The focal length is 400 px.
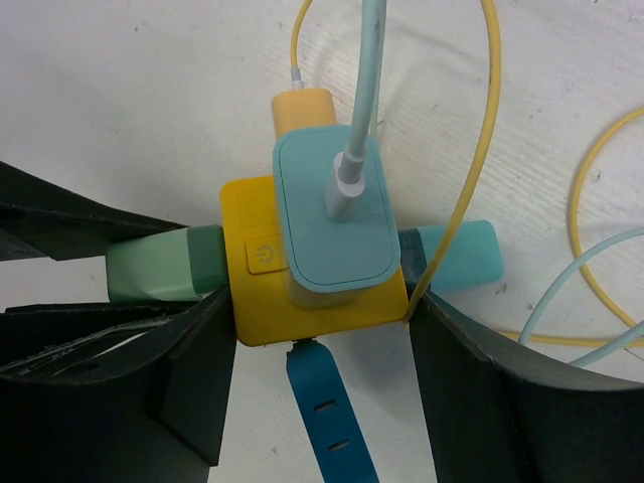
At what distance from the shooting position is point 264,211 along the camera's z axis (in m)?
0.136

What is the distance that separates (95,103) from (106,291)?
0.122 m

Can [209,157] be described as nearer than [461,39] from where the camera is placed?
No

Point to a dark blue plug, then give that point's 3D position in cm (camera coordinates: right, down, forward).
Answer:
(327, 413), at (-0.1, 5.2, 12.5)

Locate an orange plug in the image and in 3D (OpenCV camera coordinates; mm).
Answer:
(300, 112), at (-12, -55, 161)

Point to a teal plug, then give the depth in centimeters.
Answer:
(458,257), 15.0 centimeters

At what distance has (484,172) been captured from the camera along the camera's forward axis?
7.42 inches

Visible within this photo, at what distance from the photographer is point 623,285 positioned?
0.577 feet

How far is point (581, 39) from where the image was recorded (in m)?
0.171

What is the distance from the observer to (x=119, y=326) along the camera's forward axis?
0.135 meters

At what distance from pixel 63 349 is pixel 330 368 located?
0.279ft

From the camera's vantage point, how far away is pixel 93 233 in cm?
14.0

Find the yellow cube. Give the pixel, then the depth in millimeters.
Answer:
(263, 303), 130 millimeters

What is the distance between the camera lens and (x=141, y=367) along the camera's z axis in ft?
0.234

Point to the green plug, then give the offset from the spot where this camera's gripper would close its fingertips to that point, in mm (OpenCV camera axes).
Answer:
[162, 266], offset (-60, -11, -4)

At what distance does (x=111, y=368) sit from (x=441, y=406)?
0.083 m

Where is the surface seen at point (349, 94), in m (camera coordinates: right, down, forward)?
(0.010, -0.079, 0.203)

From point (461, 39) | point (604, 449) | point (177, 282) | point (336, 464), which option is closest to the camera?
point (604, 449)

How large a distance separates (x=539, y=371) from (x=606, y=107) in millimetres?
155

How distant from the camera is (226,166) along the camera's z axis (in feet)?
0.747

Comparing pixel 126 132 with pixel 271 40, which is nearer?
pixel 271 40

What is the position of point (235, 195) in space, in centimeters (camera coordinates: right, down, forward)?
(-3.3, -1.8, 13.8)
